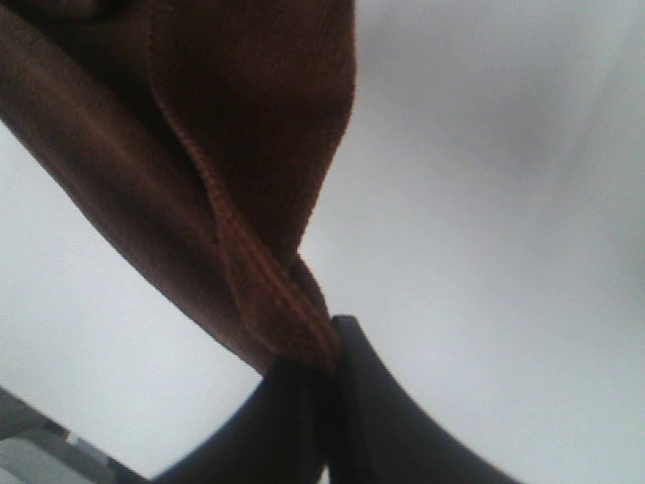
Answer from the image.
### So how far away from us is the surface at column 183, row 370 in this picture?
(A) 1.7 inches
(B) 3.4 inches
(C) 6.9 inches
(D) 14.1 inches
(D) 14.1 inches

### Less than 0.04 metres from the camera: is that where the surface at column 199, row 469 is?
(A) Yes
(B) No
(B) No

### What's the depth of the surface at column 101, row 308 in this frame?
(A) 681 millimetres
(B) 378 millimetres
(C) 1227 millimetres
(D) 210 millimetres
(B) 378 millimetres

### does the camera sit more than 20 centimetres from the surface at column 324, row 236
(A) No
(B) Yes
(B) Yes

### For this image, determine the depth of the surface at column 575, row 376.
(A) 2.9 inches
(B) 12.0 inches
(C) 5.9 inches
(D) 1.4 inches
(B) 12.0 inches

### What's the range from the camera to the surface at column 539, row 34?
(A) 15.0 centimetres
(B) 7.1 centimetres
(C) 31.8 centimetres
(C) 31.8 centimetres

